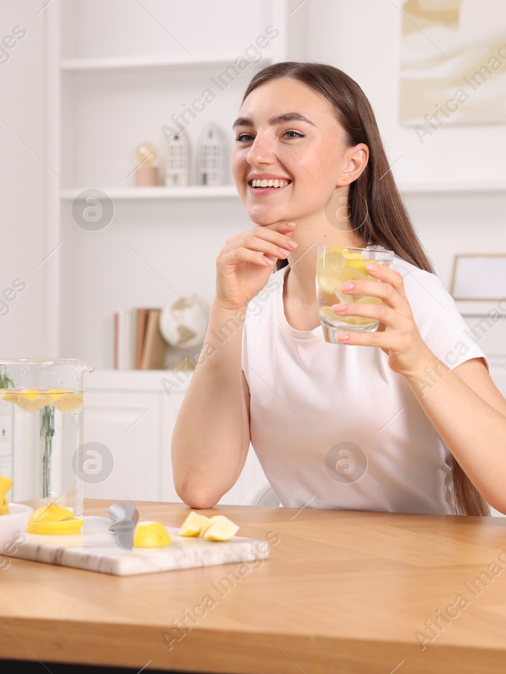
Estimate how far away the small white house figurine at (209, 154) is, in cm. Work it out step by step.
Edge pixels: (212, 123), (210, 185)
Real size ≈ 25.0 cm
Size in pixels = √((212 − 210)² + (185 − 123)²) = 62 px
Focal length ≈ 950 px
Depth = focal length × real size ÷ size in pixels = 950 × 25.0 ÷ 62 = 383.1 cm
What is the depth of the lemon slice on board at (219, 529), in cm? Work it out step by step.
Edge pixels: (201, 528), (239, 528)
Real size ≈ 4.1 cm
Size in pixels = 239 − 201 = 38 px
Depth = focal length × real size ÷ size in pixels = 950 × 4.1 ÷ 38 = 102.5 cm
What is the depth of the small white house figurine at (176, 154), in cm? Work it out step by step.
Edge pixels: (179, 129), (178, 186)
Real size ≈ 23.5 cm
Size in pixels = √((179 − 178)² + (186 − 129)²) = 57 px
Depth = focal length × real size ÷ size in pixels = 950 × 23.5 ÷ 57 = 391.7 cm
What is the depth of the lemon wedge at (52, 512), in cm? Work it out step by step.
Edge pixels: (30, 515), (73, 512)
Real size ≈ 4.8 cm
Size in pixels = √((73 − 30)² + (515 − 512)²) = 43 px
Depth = focal length × real size ÷ size in pixels = 950 × 4.8 ÷ 43 = 106.0 cm
